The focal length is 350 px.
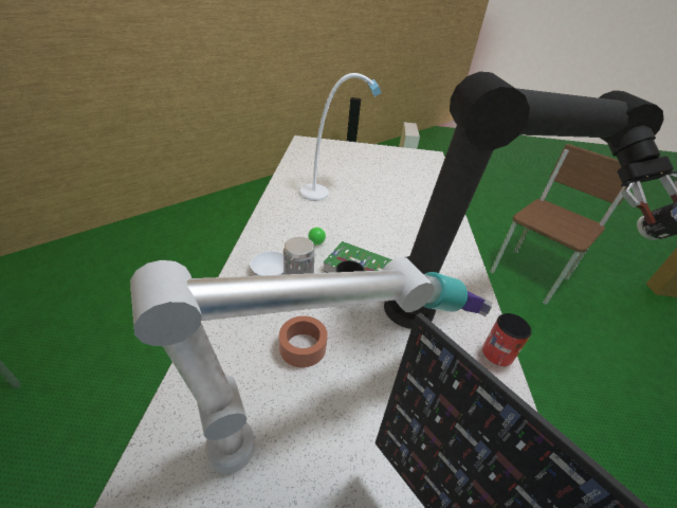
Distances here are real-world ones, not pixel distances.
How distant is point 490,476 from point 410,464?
15.7 centimetres

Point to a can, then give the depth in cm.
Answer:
[506,339], 77.0 cm

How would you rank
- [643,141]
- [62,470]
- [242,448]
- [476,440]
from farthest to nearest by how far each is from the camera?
[62,470]
[643,141]
[242,448]
[476,440]

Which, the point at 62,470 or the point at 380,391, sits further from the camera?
the point at 62,470

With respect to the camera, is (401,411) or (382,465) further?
(382,465)

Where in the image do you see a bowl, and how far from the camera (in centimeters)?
(268, 264), 103.7 centimeters

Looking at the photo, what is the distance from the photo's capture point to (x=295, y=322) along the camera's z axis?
0.818 m

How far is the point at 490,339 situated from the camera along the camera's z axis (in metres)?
0.815

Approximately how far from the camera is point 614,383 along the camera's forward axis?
184.5 centimetres

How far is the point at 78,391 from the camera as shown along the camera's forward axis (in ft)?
5.220

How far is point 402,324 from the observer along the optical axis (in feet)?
2.901

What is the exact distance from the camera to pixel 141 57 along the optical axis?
7.253ft

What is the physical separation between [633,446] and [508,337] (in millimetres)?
1450

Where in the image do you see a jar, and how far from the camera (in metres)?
[661,224], 0.735 metres

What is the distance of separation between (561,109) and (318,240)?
69.4cm

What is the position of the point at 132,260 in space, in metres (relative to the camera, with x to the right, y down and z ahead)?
(-1.347, 0.045, 2.293)

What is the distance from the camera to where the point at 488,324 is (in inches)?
36.37

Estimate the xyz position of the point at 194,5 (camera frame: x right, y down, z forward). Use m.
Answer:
(-0.933, -1.603, 2.265)

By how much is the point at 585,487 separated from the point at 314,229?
90.7cm

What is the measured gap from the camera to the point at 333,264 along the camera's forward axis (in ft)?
3.334
